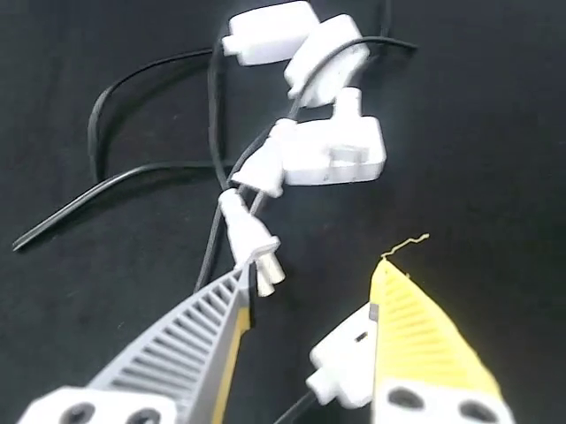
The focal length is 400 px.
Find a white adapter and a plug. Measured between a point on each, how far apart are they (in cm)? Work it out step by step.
White adapter: pixel (268, 34), depth ≈ 23.5 cm
Plug: pixel (342, 358), depth ≈ 16.0 cm
Offset in the image plane ≈ 16.3 cm
Depth offset = 23.5 - 16.0 = 7.5 cm
Total distance = sqrt(offset in the image plane^2 + depth offset^2) = sqrt(16.3^2 + 7.5^2) = 17.9 cm
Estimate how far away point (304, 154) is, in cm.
19.5
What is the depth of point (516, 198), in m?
0.219
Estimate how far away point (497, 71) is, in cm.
26.0
